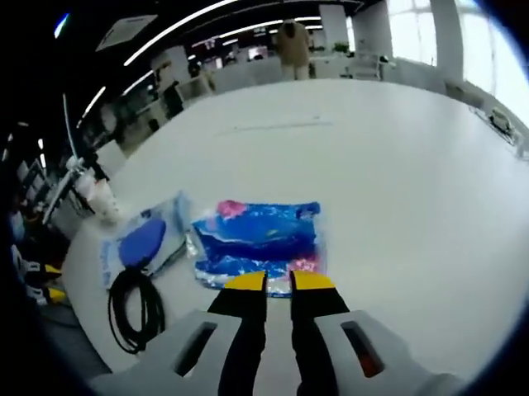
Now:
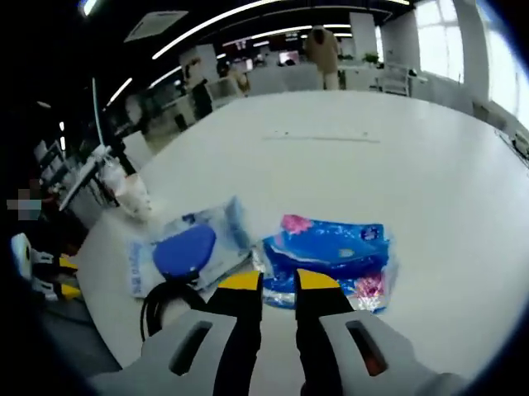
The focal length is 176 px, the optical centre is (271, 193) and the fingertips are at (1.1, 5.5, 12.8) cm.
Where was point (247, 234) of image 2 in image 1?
[185, 221]
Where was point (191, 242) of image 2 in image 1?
[146, 234]
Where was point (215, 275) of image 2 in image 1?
[162, 260]
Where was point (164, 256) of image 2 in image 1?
[127, 250]
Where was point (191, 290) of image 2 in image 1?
[144, 277]
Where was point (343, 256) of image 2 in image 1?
[267, 235]
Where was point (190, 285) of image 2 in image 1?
[143, 272]
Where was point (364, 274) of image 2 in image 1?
[297, 254]
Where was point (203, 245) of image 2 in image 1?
[155, 235]
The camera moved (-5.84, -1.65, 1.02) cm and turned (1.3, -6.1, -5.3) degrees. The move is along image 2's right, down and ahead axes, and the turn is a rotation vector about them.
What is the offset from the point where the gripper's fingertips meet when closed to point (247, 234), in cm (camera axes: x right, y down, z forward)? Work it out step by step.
Same point in image 1: (185, 221)
Lens distortion: too large to triangulate
Depth ~ 18.3 cm
Right of the camera = (x - centre x) * depth / focal length = (247 - 271) * 18.3 / 176 = -2.5 cm
Down from the camera = (y - centre y) * depth / focal length = (234 - 193) * 18.3 / 176 = 4.3 cm
Offset = (right, down, depth) - fingertips = (-2.5, 4.3, 18.3) - (1.1, 5.5, 12.8) = (-3.6, -1.2, 5.5) cm
Between the fingers? no
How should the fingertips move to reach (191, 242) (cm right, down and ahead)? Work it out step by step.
Same point in image 1: (146, 234)
Lens distortion: too large to triangulate
Depth ~ 21.4 cm
Right of the camera ~ -10.9 cm
Down from the camera ~ 6.7 cm
Offset = (right, down, depth) - fingertips = (-10.9, 6.7, 21.4) - (1.1, 5.5, 12.8) = (-12.0, 1.2, 8.6) cm
Between the fingers? no
